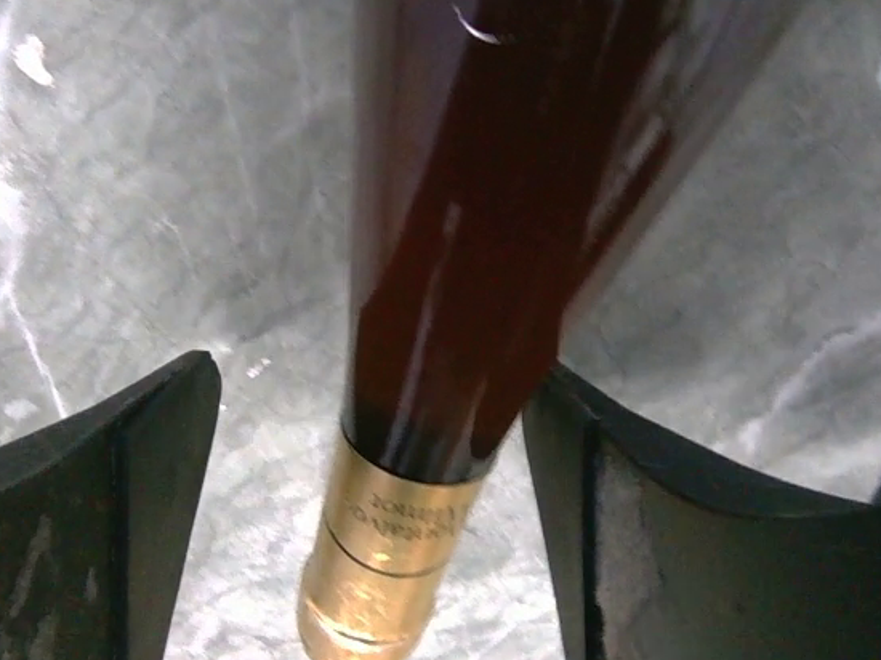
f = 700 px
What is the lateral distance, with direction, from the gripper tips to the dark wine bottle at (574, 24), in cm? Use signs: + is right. +3.5
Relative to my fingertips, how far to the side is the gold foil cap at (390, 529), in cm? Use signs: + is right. +0.5
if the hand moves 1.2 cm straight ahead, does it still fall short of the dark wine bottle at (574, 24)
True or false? True
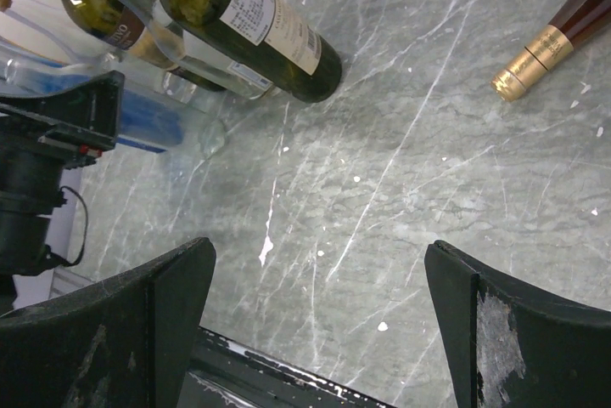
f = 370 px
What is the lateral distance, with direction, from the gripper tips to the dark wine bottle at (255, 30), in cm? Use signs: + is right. -6.3
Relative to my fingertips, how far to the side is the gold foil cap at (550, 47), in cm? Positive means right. +18.1
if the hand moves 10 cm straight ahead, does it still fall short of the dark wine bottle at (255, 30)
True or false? True
